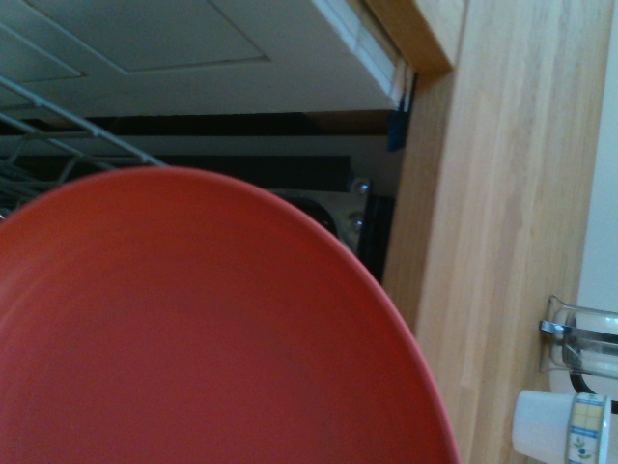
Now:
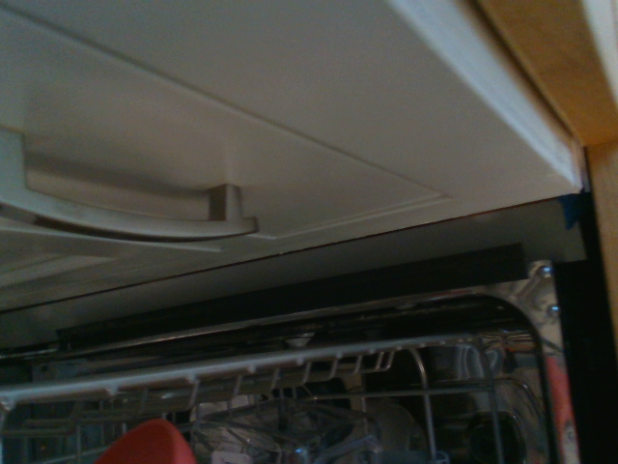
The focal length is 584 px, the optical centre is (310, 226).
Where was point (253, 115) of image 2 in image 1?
out of view
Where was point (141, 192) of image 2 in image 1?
out of view
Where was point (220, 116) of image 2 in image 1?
out of view
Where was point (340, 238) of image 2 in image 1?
[201, 108]
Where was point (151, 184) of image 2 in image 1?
out of view
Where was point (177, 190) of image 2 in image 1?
out of view
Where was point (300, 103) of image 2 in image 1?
out of view
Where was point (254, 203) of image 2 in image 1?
out of view
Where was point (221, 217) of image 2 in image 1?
out of view
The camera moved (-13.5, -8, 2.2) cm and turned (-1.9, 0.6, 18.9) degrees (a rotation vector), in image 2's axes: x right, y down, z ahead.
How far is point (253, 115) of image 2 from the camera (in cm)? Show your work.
In image 1: out of view, so can't triangulate
Estimated depth ~ 17.7 cm
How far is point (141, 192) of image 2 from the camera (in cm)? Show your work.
In image 1: out of view, so can't triangulate
Estimated depth ~ 24.3 cm
